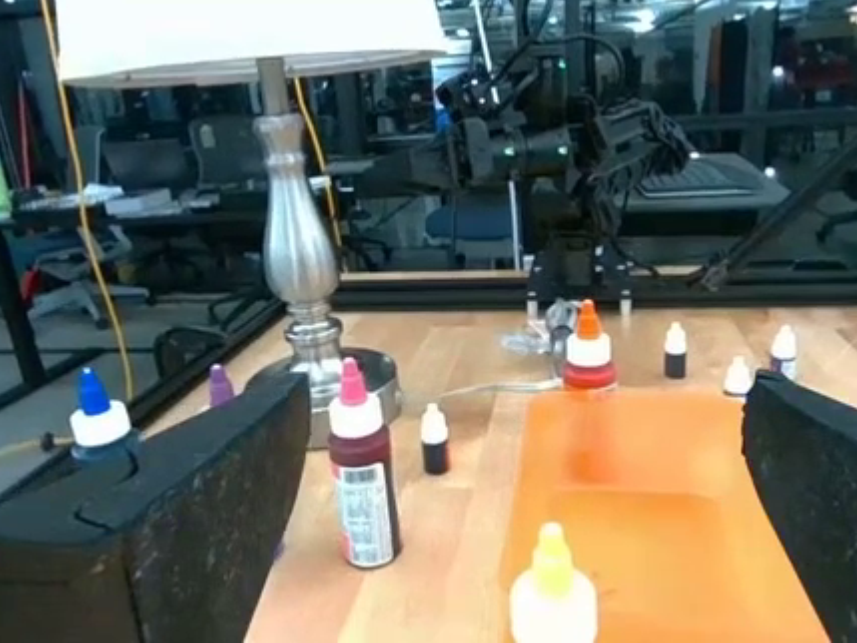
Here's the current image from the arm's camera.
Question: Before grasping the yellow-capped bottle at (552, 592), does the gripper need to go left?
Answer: No

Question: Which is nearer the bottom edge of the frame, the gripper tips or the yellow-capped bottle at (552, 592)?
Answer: The yellow-capped bottle at (552, 592)

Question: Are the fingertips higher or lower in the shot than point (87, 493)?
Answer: Higher

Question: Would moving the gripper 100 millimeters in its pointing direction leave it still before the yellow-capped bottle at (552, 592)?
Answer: No

